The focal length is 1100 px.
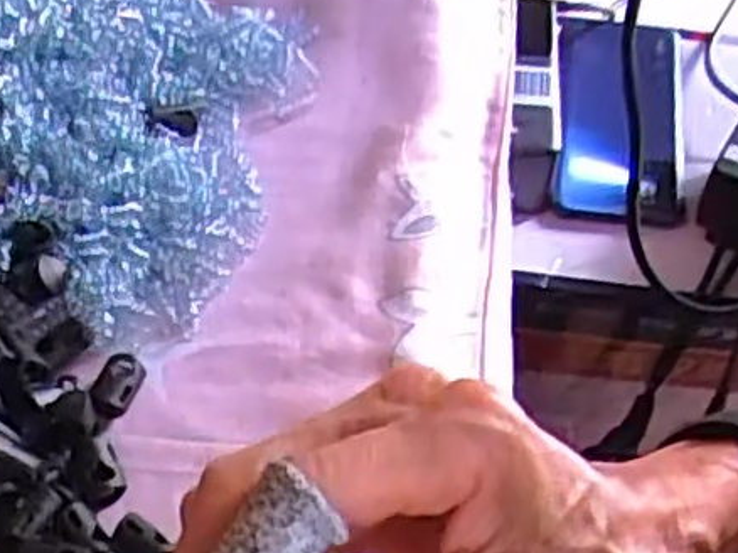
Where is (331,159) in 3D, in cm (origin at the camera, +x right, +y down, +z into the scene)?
(-1.5, -4.5, 43.1)

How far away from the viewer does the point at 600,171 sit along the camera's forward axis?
61.4 centimetres

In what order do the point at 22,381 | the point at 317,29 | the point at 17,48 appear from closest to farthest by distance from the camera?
the point at 22,381 < the point at 17,48 < the point at 317,29

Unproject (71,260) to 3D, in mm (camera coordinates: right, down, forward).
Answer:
(-102, -5, 378)

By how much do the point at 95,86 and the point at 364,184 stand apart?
4.29 inches

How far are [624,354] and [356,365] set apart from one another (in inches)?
11.92

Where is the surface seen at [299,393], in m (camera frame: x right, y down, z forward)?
(-0.023, 0.039, 0.364)

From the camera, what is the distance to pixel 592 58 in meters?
0.69

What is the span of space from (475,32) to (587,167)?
149 mm

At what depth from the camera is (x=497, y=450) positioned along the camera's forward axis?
24.2cm

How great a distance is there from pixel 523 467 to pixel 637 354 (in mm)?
399

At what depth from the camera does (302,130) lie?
44.3cm

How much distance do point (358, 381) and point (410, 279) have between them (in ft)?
0.15

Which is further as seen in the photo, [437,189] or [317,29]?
[317,29]

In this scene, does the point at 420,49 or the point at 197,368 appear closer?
the point at 197,368

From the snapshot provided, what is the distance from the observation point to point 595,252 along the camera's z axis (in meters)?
0.61

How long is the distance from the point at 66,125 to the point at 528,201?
0.933 feet

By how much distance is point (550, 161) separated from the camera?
1.966 feet

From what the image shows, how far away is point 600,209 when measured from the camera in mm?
621

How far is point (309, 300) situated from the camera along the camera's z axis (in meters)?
0.39

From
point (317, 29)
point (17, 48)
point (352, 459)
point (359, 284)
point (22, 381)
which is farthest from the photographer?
point (317, 29)

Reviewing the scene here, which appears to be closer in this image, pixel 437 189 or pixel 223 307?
pixel 223 307

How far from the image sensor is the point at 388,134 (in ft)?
1.41
